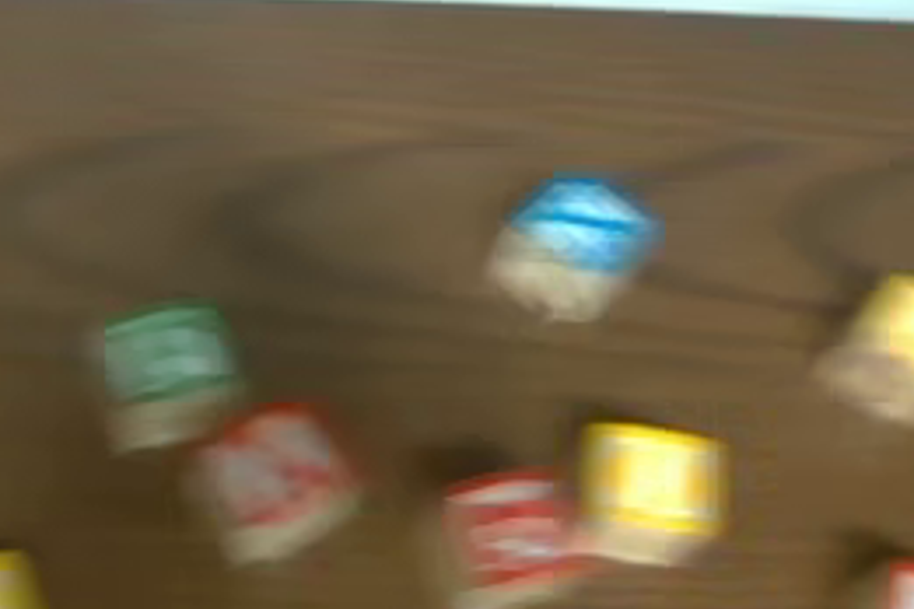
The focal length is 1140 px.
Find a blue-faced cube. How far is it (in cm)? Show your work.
Pixel: (576, 243)
Edges: (525, 303), (619, 186)
Size in the image = sqrt((619 - 525)**2 + (303 - 186)**2) = 150 px
Actual size ~ 4.8 cm
Depth = focal length * actual size / size in the image = 1140 * 4.8 / 150 = 36.5 cm
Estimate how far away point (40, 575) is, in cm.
32.0
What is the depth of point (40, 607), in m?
0.316
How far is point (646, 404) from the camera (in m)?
0.367
